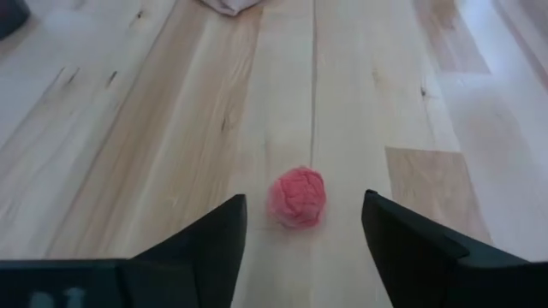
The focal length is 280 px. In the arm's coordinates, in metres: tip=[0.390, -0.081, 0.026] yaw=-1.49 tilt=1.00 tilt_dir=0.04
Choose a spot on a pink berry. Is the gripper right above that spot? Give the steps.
Pink berry: at (298, 197)
Going straight down, the gripper lands at: (295, 232)
Error right in the picture: about 0.000 m
Error up in the picture: about 0.012 m
Picture right, in the arm's axes = (cos(yaw), sin(yaw)) = (cos(-1.49), sin(-1.49)) = (0.081, -0.997)
Picture up, in the arm's axes = (-sin(yaw), cos(yaw)) = (0.997, 0.081)
Move = error right * picture right + error up * picture up = 0.000 * (0.081, -0.997) + 0.012 * (0.997, 0.081) = (0.012, 0.001) m
New position = tip + move = (0.390, -0.081) + (0.012, 0.001) = (0.402, -0.080) m
Length of the move = sqrt(0.012^2 + 0.001^2) = 0.012 m
Lined up (within 0.02 m)? 0.012 < 0.02, so yes
